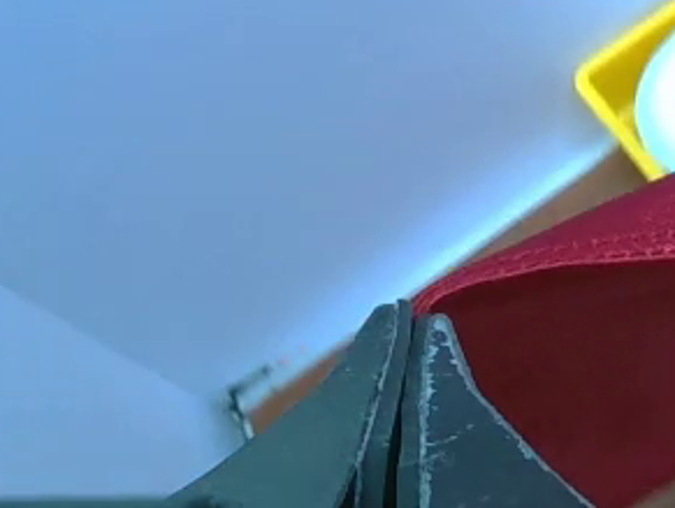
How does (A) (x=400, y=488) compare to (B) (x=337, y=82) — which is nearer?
(A) (x=400, y=488)

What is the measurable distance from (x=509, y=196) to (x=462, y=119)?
0.292 feet

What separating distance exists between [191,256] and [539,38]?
1.072 feet

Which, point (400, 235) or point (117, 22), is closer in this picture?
point (117, 22)

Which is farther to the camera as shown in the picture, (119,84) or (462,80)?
(462,80)

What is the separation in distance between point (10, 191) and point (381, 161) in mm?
272

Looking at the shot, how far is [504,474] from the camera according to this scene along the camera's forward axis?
0.082 meters

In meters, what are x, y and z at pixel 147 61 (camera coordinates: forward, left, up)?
(0.618, 0.125, 0.130)

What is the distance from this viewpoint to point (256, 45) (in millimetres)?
631

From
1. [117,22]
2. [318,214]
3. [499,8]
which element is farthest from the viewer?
[318,214]

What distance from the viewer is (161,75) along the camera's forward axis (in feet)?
2.064

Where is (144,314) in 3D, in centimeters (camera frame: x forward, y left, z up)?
(77.9, 15.5, -4.8)

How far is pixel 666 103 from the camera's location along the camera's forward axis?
0.643 m

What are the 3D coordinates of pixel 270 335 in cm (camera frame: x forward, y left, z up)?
(83.7, 5.8, -7.1)

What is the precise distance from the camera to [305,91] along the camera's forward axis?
26.28 inches

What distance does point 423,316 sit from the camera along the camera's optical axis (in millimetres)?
139

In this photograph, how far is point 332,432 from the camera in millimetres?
95

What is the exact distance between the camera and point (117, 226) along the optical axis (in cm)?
70.9

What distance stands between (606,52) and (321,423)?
66.3cm

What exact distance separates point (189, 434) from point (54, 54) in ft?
1.182

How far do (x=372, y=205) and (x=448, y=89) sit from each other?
12.2 cm

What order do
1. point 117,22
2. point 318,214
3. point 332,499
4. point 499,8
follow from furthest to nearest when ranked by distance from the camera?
point 318,214 → point 499,8 → point 117,22 → point 332,499

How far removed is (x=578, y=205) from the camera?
2.378ft
